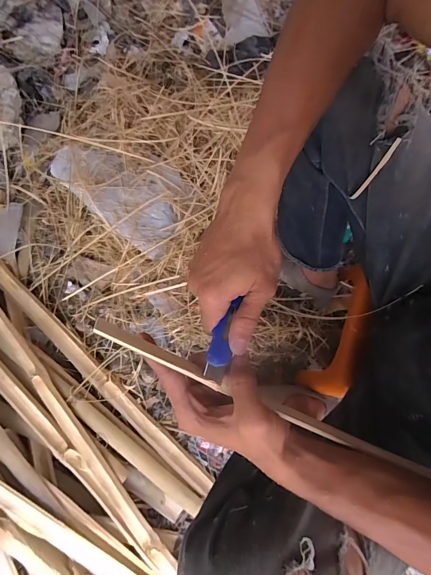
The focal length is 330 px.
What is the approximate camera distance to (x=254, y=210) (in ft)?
0.965

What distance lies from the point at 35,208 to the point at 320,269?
0.734m

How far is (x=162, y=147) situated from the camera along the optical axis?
0.755 meters

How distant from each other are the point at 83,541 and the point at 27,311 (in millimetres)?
510

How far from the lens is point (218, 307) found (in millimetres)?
297

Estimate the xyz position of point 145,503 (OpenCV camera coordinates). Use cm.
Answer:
(-15.4, 47.3, 72.4)

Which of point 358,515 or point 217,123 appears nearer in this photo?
point 358,515

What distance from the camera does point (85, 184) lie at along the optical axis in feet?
2.499

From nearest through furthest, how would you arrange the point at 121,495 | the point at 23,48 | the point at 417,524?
the point at 417,524, the point at 121,495, the point at 23,48

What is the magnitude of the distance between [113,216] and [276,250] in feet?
1.833

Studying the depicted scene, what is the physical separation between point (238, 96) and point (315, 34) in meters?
0.565

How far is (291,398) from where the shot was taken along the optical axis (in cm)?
65.8

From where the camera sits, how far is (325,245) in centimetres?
60.2

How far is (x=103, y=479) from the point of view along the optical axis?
68.7 cm

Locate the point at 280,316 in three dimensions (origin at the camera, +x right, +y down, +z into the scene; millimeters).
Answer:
(154, 70, 784)

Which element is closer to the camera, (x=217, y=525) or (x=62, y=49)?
(x=217, y=525)

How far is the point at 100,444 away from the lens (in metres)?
0.707

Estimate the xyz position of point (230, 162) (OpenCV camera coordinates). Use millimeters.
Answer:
(34, -285, 749)

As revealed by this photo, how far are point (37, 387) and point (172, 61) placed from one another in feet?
2.886

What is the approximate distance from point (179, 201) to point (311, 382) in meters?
0.499

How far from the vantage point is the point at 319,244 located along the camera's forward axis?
600mm

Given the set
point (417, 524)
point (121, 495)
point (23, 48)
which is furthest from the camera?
point (23, 48)

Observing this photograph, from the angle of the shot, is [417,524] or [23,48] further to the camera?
[23,48]
